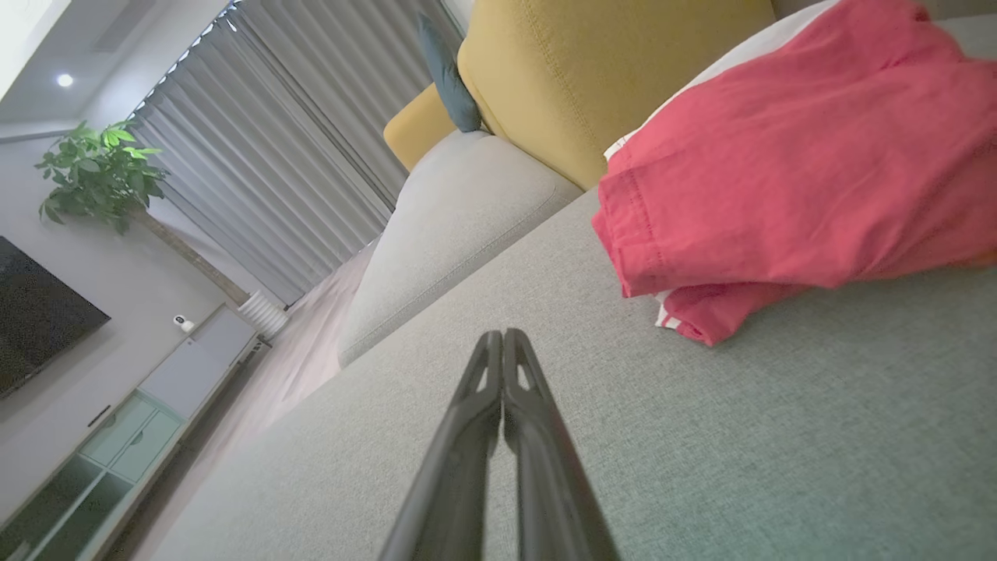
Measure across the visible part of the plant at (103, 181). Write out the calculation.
Physical size ≈ 68.0 cm
Edge pixels: (100, 130), (106, 224)
Size in pixels = sqrt((106 - 100)^2 + (224 - 130)^2) = 94 px
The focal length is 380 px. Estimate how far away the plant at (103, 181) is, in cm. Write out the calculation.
Depth = focal length * physical size / size in pixels = 380 * 68.0 / 94 = 274.9 cm
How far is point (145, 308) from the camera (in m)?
2.671
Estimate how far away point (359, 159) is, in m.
3.536
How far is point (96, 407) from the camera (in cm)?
206.9
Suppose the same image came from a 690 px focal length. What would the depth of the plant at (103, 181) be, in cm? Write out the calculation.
Depth = focal length * physical size / size in pixels = 690 * 68.0 / 94 = 499.1 cm
